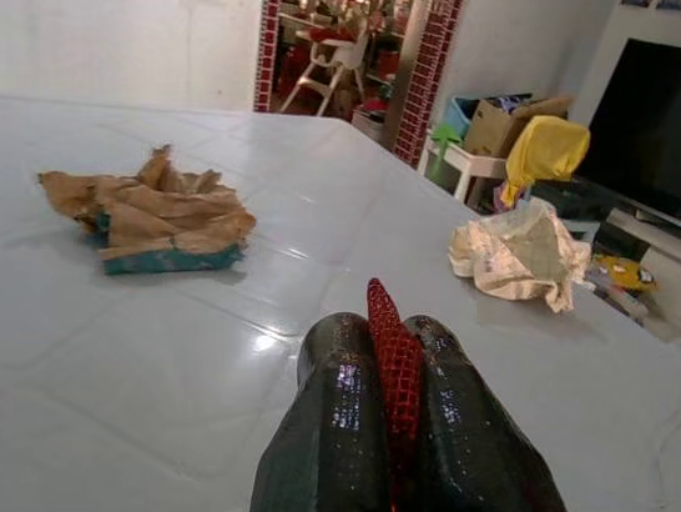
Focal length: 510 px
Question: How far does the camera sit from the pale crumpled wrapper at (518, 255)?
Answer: 44.1 centimeters

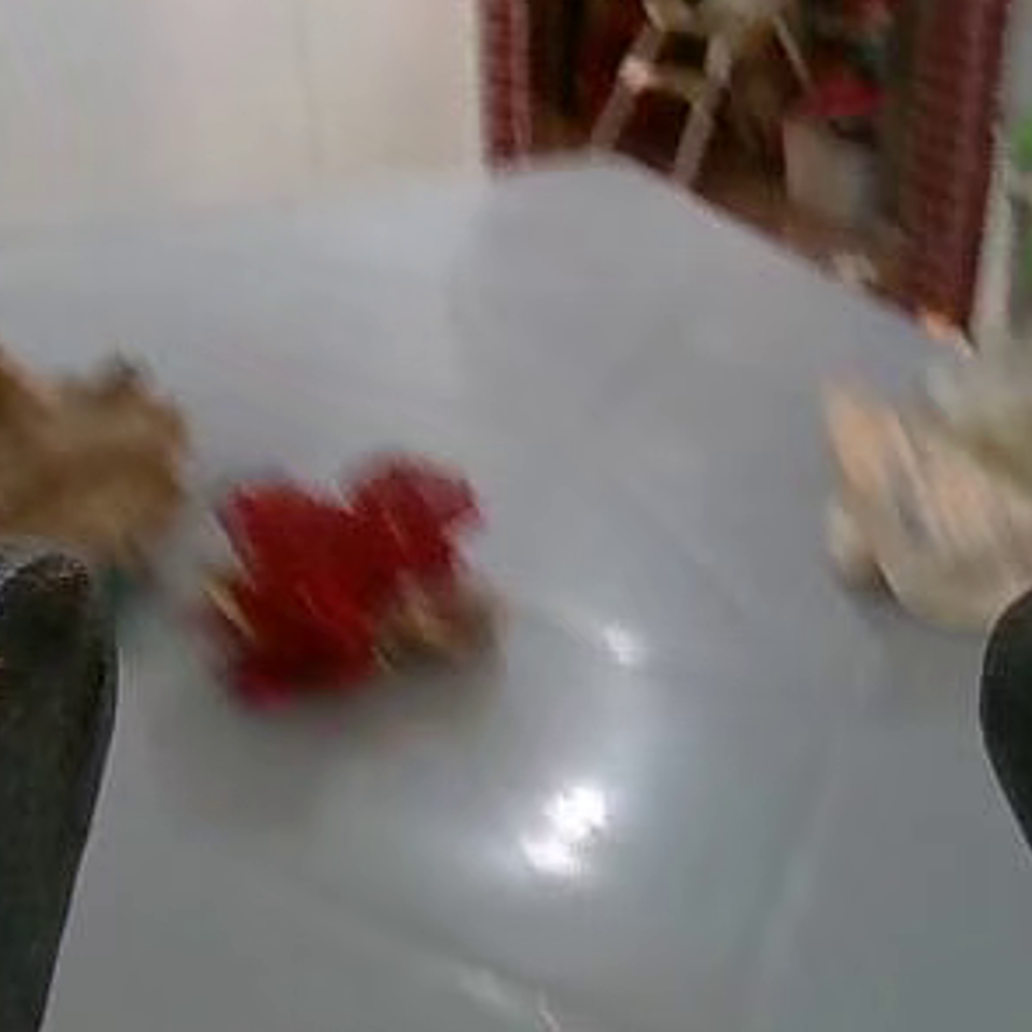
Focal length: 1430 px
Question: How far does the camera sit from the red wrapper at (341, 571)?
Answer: 33.1 centimeters

